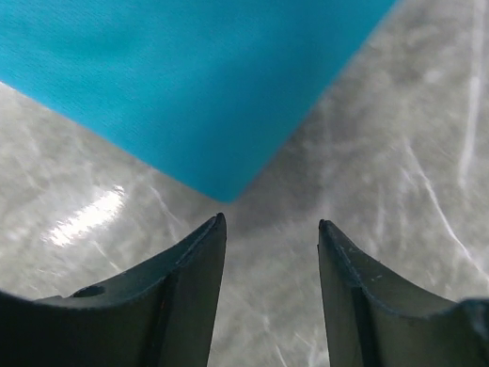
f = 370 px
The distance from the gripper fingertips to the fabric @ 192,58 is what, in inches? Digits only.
3
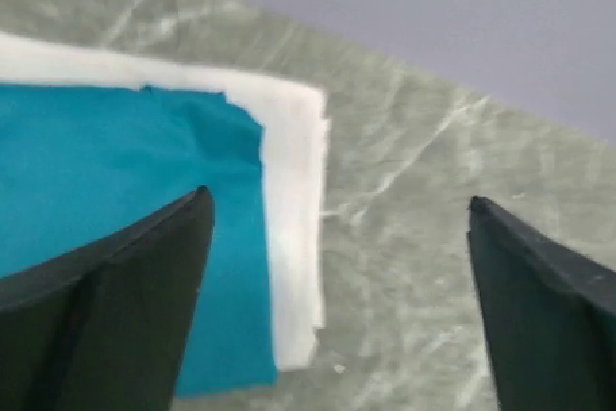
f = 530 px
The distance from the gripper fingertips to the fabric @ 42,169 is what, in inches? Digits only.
9
